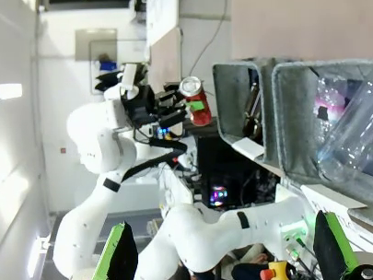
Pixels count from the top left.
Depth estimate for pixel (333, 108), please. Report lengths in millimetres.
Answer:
Looks like 539 mm.
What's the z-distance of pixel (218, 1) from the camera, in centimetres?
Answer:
About 289.8 cm.
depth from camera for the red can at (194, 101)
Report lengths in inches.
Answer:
The depth is 30.0 in.
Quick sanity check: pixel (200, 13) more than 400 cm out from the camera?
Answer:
no
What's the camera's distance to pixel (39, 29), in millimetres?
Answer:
Close to 5169 mm.
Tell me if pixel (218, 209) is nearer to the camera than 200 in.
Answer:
yes
